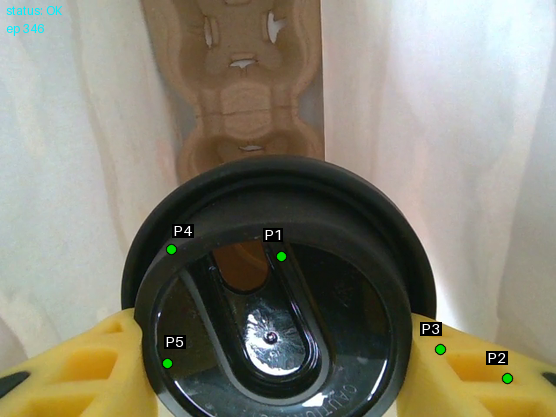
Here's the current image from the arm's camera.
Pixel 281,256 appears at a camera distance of 7.8 cm.
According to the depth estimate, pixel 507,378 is 6.9 cm from the camera.
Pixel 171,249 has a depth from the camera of 7.5 cm.
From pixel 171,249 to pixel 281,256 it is 2.5 cm.
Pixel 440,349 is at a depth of 7.2 cm.
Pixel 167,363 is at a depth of 8.3 cm.
